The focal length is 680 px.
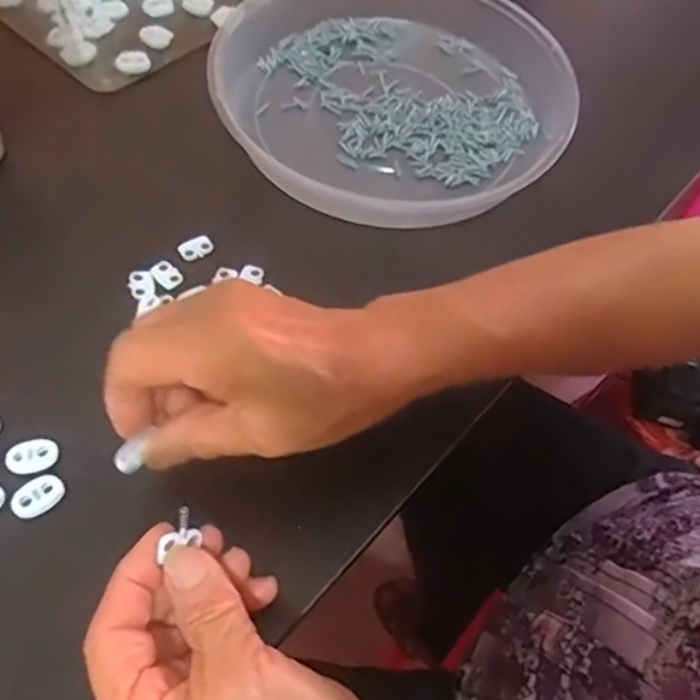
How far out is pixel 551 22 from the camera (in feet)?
2.717

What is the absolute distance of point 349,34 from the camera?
0.516 metres

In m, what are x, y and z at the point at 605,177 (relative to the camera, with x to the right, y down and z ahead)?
(0.362, -0.245, 0.966)

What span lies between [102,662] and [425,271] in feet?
0.947

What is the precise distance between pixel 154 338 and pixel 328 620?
1.862 ft

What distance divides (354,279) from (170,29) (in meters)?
0.242

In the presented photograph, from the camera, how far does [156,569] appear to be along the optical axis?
0.254 meters

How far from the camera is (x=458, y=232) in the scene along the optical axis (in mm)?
429

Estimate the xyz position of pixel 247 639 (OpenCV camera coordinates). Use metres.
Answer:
(-0.036, 0.100, 0.236)

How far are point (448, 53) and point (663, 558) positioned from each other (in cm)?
38.1

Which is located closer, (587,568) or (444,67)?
(587,568)

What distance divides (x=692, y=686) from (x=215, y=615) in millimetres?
187

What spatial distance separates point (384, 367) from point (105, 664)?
14.3 cm

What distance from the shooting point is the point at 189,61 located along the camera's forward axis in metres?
0.489

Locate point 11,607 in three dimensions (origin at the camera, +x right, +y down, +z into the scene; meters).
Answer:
(-0.194, 0.148, 0.392)

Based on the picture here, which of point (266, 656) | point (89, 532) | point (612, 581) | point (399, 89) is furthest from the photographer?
point (399, 89)

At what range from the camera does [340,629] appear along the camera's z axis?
2.391 feet

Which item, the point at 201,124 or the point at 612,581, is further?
the point at 201,124

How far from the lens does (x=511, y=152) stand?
0.462 meters

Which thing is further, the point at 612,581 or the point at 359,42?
the point at 359,42

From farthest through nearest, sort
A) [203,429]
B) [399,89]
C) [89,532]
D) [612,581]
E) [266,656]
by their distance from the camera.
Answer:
[399,89]
[89,532]
[612,581]
[203,429]
[266,656]

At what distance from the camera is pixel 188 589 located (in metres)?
0.252

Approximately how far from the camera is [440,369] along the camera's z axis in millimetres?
276
